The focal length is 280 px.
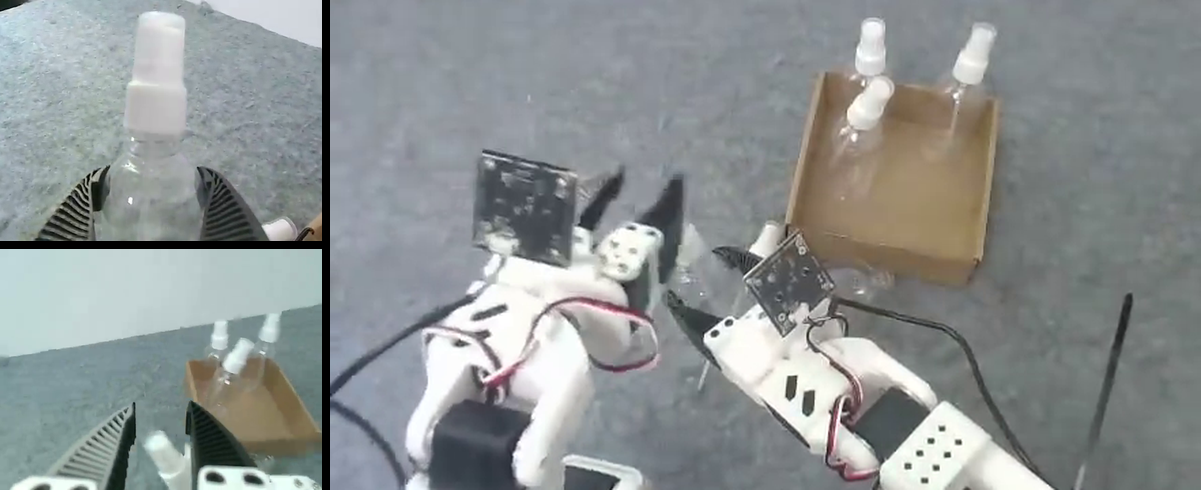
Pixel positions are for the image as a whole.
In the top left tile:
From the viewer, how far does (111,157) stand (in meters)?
0.299

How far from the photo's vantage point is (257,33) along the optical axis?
0.488m

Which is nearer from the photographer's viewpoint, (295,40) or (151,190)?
(151,190)

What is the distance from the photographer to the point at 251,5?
0.506 meters

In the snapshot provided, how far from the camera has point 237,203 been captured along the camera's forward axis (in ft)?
0.335

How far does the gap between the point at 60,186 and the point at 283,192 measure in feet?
0.707

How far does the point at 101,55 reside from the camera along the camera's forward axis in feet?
1.465

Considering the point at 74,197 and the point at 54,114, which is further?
the point at 54,114

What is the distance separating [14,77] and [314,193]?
0.406m

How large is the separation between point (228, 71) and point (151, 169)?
325 millimetres

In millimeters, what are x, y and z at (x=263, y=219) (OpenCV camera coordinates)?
(92, 89, 253)

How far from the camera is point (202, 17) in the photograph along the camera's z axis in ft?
1.763

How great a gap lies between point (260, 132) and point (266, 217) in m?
0.106

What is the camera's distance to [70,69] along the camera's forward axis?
419mm

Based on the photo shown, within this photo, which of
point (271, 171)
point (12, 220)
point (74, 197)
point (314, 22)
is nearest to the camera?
point (74, 197)

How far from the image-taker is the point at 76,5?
59.2 centimetres

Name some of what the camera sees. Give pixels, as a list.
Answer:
- clear bottle (147, 210)

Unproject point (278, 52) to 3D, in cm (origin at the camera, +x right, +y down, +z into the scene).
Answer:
(18.6, -10.8, 44.3)
